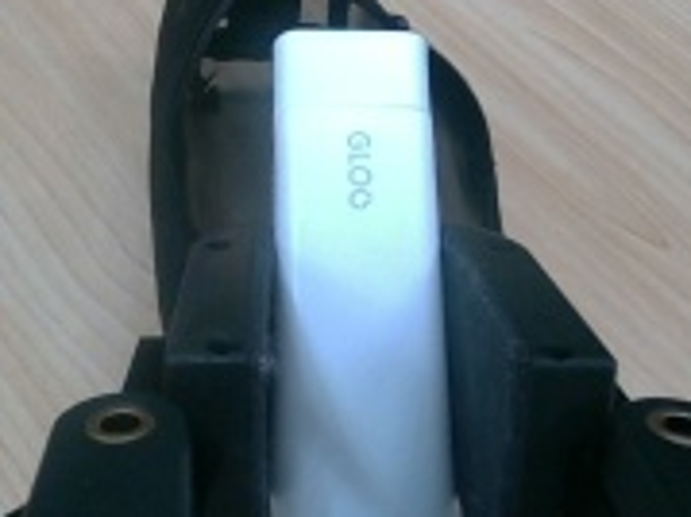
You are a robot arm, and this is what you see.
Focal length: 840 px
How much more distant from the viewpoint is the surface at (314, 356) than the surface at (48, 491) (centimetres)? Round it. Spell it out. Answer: three centimetres
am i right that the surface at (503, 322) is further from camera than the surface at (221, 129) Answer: no
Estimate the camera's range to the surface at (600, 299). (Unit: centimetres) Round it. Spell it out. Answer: twenty-nine centimetres
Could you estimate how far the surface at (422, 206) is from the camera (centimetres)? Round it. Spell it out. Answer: eleven centimetres
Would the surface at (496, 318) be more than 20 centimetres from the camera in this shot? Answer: no
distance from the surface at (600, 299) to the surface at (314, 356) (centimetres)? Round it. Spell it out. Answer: twenty-one centimetres
